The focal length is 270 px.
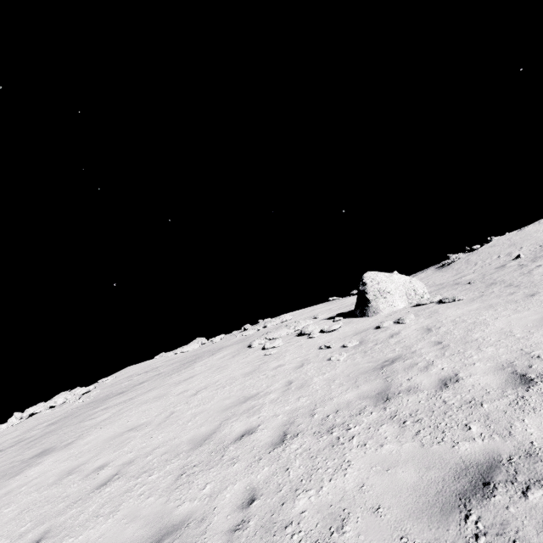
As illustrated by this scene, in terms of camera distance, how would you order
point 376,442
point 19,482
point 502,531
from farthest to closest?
point 19,482, point 376,442, point 502,531

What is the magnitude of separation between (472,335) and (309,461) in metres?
5.29

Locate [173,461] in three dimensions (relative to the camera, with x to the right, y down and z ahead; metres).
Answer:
(-2.09, 4.06, 5.79)

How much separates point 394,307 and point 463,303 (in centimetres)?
320

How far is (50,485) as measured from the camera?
685 cm

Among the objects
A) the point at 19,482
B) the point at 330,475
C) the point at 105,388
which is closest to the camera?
the point at 330,475

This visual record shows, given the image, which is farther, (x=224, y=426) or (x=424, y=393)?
(x=224, y=426)

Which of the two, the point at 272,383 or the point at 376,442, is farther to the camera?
the point at 272,383

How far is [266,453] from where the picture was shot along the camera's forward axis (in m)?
4.87

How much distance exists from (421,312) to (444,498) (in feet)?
29.9

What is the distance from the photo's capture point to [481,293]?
10.7 m

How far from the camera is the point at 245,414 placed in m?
6.91

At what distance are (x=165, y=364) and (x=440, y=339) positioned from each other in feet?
59.7

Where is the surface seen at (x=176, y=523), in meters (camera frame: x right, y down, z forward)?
(-1.39, 3.67, 3.95)

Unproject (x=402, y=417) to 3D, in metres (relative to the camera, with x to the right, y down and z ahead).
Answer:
(2.15, 2.38, 4.45)

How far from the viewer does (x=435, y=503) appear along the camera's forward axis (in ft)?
9.15

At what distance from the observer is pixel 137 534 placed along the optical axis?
13.1ft

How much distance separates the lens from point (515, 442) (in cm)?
317

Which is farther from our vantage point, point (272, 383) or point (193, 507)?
point (272, 383)

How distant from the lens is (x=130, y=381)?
17.8 meters

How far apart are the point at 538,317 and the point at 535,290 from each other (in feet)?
9.73

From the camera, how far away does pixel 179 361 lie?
1927cm

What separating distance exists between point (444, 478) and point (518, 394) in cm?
197
